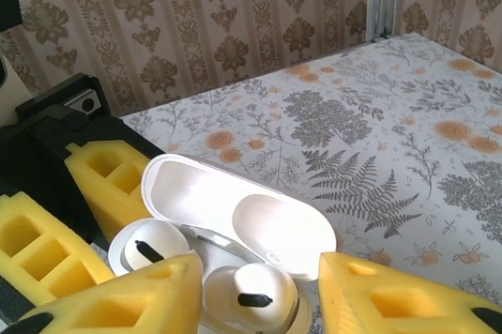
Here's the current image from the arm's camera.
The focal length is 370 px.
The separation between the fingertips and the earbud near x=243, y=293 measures 0.9 cm.
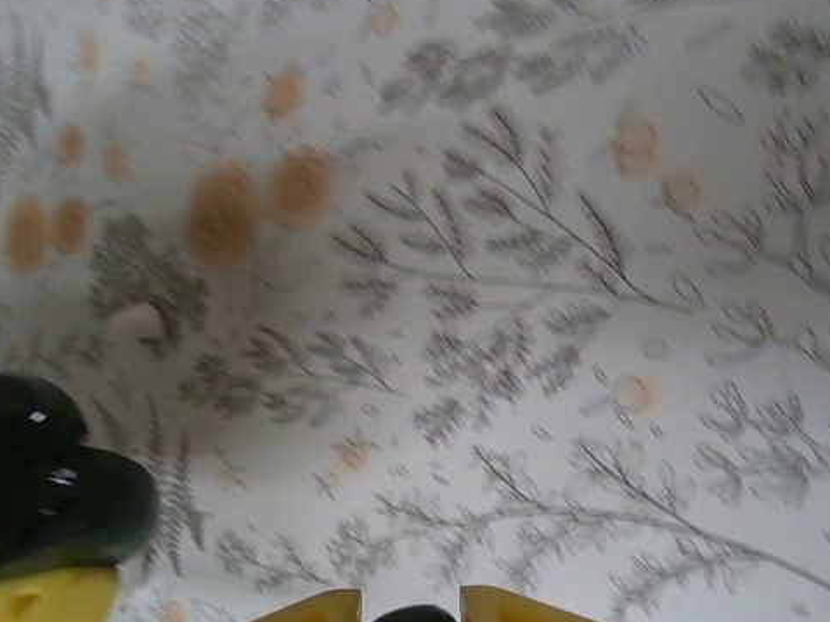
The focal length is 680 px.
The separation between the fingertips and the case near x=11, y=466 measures 10.1 cm.
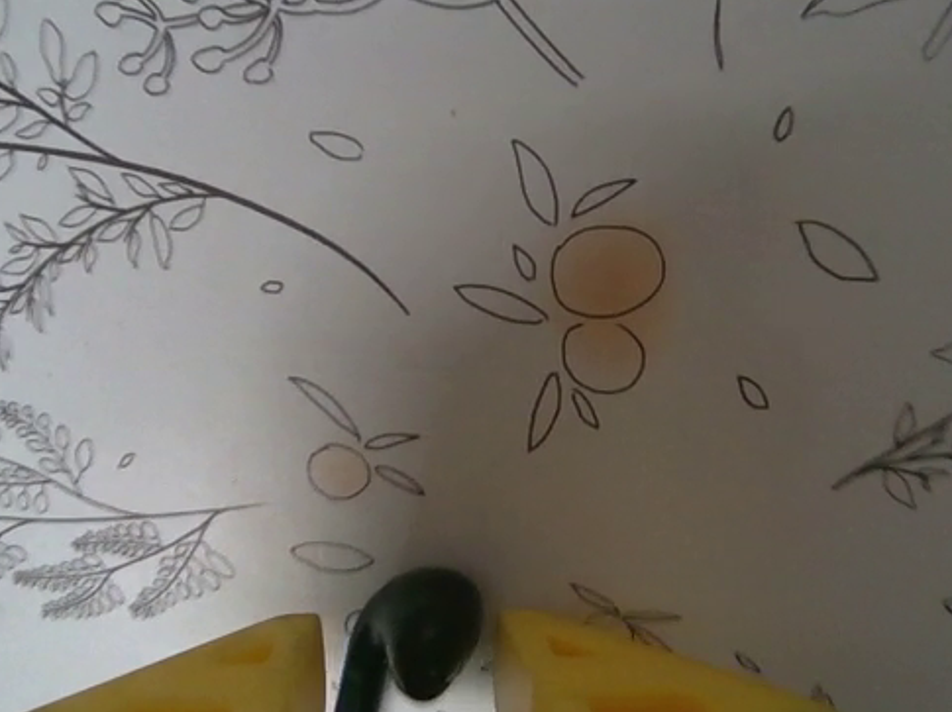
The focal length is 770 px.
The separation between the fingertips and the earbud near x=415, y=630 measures 0.2 cm.
